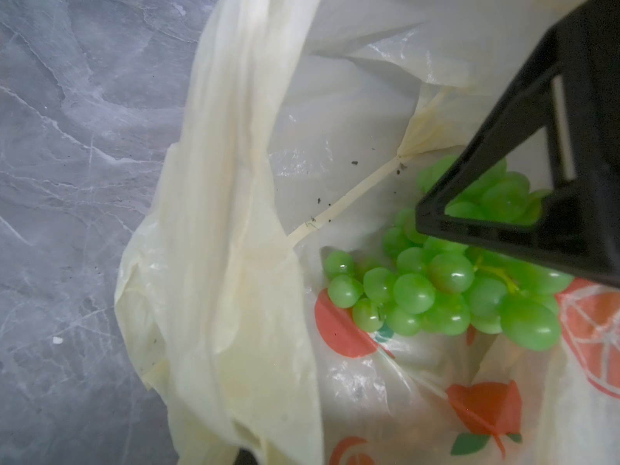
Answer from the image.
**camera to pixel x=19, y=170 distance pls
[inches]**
about 6.9 inches

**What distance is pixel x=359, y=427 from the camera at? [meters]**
about 0.146 meters

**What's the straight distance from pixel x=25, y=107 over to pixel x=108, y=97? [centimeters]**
about 6.7 centimeters

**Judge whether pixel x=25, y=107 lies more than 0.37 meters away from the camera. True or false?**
false

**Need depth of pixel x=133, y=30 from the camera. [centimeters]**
about 25.9 centimeters

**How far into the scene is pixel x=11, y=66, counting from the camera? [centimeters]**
about 21.5 centimeters

